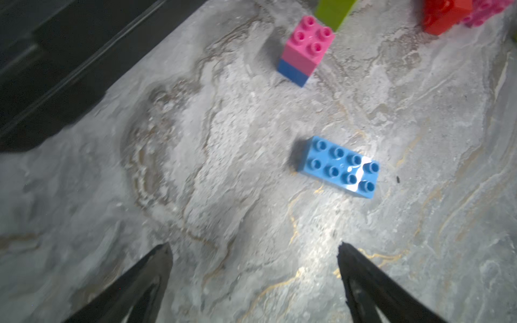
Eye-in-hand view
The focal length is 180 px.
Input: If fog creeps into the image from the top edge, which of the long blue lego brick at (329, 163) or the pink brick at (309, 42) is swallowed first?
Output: the pink brick
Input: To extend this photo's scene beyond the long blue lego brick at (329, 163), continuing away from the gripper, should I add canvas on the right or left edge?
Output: right
